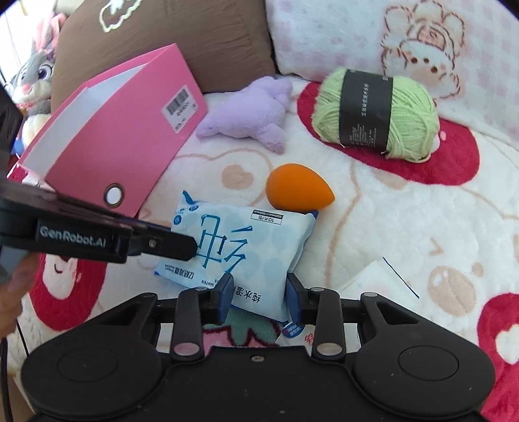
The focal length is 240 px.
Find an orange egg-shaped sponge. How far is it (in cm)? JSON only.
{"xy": [298, 192], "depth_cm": 15.7}
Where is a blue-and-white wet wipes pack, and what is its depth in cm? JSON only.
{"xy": [240, 240], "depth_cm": 14.8}
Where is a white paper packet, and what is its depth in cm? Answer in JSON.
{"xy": [372, 279], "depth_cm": 13.8}
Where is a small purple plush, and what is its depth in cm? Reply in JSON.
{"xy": [253, 113], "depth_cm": 22.4}
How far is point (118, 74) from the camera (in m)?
0.276
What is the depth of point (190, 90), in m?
0.253
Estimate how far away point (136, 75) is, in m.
0.183
